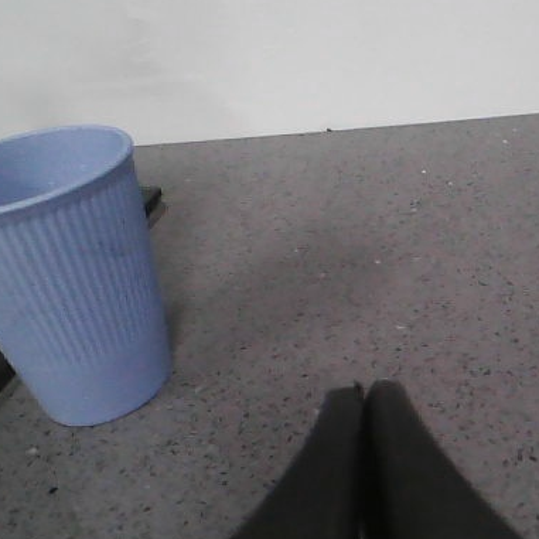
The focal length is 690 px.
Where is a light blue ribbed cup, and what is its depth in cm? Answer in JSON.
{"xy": [30, 219], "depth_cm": 23.2}
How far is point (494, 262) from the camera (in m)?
0.36
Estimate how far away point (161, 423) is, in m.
0.29
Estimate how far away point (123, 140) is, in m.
0.27
